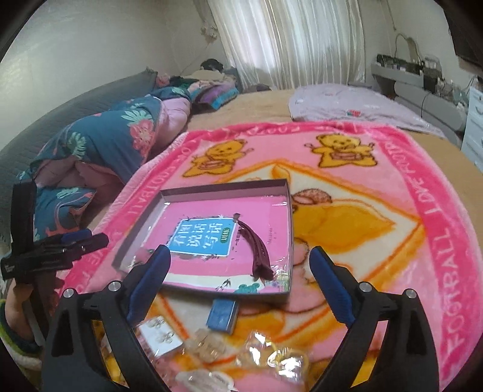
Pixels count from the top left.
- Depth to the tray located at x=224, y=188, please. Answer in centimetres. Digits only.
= 39
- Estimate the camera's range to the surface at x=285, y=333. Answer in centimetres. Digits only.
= 17
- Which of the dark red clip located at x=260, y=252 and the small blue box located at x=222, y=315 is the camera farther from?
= dark red clip
